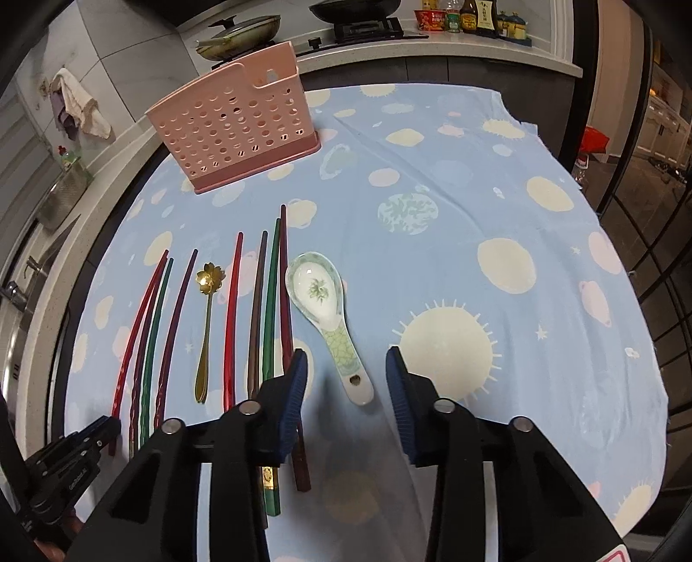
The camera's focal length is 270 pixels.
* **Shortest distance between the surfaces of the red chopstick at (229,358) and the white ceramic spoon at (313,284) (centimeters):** 4.8
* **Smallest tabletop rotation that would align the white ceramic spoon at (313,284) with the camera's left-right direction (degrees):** 67
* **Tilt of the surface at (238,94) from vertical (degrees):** 3
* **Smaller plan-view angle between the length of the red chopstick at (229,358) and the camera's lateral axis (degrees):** 82
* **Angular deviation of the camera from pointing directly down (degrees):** 34
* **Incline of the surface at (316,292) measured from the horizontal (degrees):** 7
